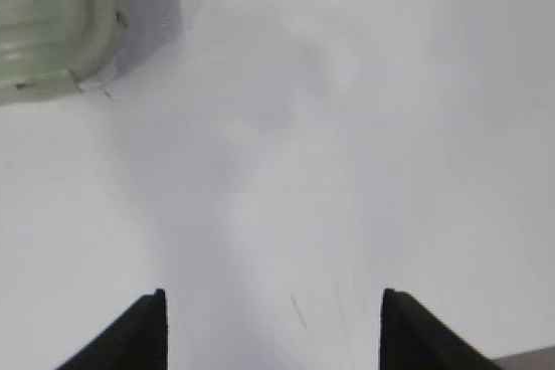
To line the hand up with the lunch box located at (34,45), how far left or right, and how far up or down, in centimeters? left: 11.6 cm and up: 5.1 cm
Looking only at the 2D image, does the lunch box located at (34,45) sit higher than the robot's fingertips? yes
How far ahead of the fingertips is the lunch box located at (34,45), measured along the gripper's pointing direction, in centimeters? 16.8 cm
